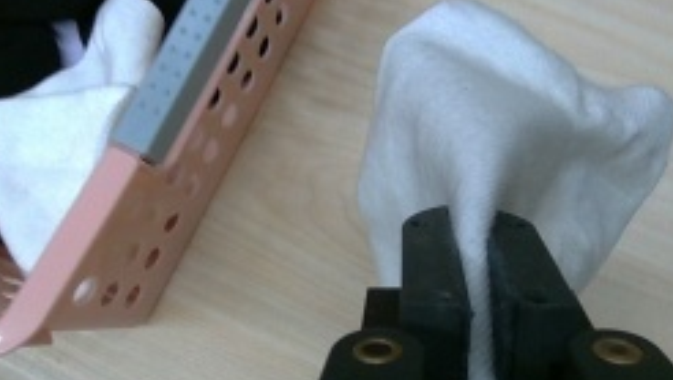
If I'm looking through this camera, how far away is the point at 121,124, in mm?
Looks like 169 mm.
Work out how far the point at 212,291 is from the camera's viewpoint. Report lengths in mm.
240 mm from the camera.
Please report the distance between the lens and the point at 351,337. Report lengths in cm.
7.5 cm or so.
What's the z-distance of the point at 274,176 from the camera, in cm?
I'd estimate 24.7 cm.
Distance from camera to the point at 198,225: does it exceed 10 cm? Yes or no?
yes
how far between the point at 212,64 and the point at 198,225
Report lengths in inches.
Estimated: 3.4 in.
